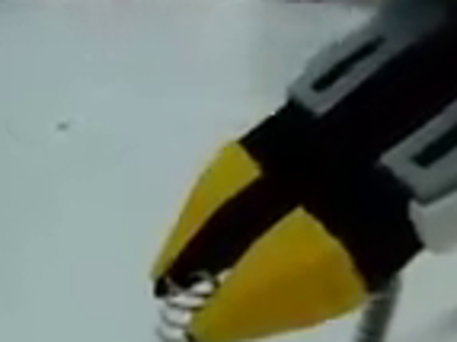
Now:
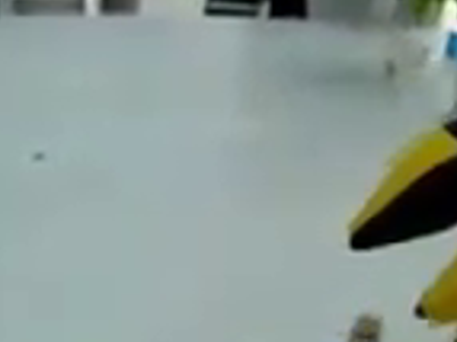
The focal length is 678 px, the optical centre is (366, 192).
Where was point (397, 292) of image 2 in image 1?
hidden
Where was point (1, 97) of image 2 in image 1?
[20, 74]
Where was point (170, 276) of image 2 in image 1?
hidden
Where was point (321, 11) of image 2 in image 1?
out of view
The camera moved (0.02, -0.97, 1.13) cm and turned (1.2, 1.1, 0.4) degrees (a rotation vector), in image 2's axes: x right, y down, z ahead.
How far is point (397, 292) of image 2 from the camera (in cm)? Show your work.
In image 1: hidden, so can't triangulate
Depth ≈ 42.4 cm
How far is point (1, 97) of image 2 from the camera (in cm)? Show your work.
In image 1: (20, 74)
Lens distortion: too large to triangulate
Depth ≈ 62.0 cm
